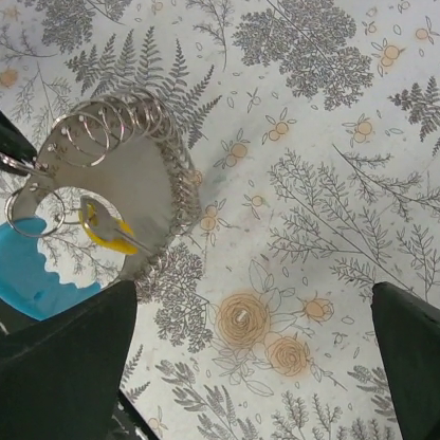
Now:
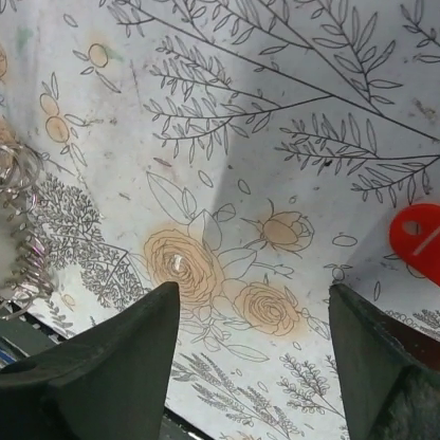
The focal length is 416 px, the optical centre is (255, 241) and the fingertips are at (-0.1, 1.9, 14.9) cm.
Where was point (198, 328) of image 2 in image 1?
[231, 364]
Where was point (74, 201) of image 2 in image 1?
[190, 263]
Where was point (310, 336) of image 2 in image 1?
[308, 378]
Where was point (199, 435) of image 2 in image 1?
out of view
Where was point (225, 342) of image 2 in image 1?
[247, 377]
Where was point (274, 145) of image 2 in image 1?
[329, 265]
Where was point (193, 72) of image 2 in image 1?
[303, 223]
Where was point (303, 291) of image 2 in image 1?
[315, 346]
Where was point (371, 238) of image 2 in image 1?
[361, 321]
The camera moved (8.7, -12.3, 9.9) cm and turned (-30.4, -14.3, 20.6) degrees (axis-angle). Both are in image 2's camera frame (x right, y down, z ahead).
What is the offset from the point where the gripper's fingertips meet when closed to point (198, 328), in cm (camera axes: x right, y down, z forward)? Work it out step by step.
Match in image 1: (231, 364)
Lens distortion: small
Corrected for the turn = (231, 364) rotated by (30.4, 14.3, -20.6) degrees = (341, 123)
Disparity in y = 123 - 328 = -205 px
Pixels from centre = 123 - 241 = -118 px
Depth = (focal length * move down - pixels from centre * move ahead) / disparity = (416 * (-12.3) - (-118) * 9.9) / (-205) = (-5116.8 - (-1168.2)) / (-205) = -3948.6 / (-205) = 19.3 cm
Right of the camera = (x - centre x) * depth / focal length = (198 - 255) * 19.3 / 416 = -2.6 cm
Down from the camera = (y - centre y) * depth / focal length = (328 - 241) * 19.3 / 416 = 4.0 cm
From the fingertips = (right, down, depth) - fingertips = (-2.6, 4.0, 19.3) - (-0.1, 1.9, 14.9) = (-2.5, 2.1, 4.4) cm
Between the fingers? no
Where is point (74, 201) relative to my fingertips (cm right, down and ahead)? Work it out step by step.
Match in image 1: (190, 263)
Lens distortion: small
Corrected for the turn = (190, 263) rotated by (30.4, 14.3, -20.6) degrees = (263, 36)
Disparity in x = 263 - 74 = 189 px
Pixels from centre = 263 - 255 = 8 px
Depth = (focal length * move right - pixels from centre * move ahead) / disparity = (416 * 8.7 - 8 * 9.9) / 189 = (3619.2 - 79.2) / 189 = 3540 / 189 = 18.7 cm
Right of the camera = (x - centre x) * depth / focal length = (74 - 255) * 18.7 / 416 = -8.1 cm
Down from the camera = (y - centre y) * depth / focal length = (201 - 241) * 18.7 / 416 = -1.8 cm
From the fingertips = (right, down, depth) - fingertips = (-8.1, -1.8, 18.7) - (-0.1, 1.9, 14.9) = (-8.0, -3.7, 3.8) cm
Between the fingers? no
